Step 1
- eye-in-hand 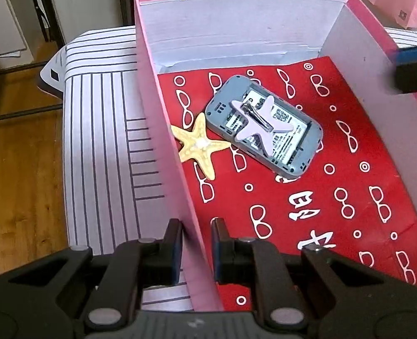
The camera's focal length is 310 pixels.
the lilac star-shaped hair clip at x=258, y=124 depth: 26.2 centimeters
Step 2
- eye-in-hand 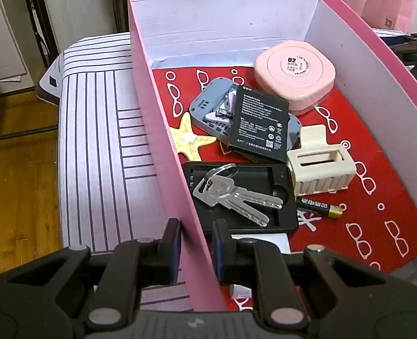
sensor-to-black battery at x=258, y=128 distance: 25.6 centimeters
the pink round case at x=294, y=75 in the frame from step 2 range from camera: 28.5 centimeters
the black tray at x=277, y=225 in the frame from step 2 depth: 22.2 centimeters
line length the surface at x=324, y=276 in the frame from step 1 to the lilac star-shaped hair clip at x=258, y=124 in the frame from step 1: 20.1 centimeters
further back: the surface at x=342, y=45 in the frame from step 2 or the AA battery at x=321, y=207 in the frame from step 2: the surface at x=342, y=45 in the frame from step 2
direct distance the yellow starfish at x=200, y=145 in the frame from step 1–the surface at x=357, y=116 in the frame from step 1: 16.1 centimeters
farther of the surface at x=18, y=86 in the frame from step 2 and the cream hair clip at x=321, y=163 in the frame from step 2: the surface at x=18, y=86 in the frame from step 2
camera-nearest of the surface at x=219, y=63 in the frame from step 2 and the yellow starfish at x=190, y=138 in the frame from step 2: the yellow starfish at x=190, y=138 in the frame from step 2
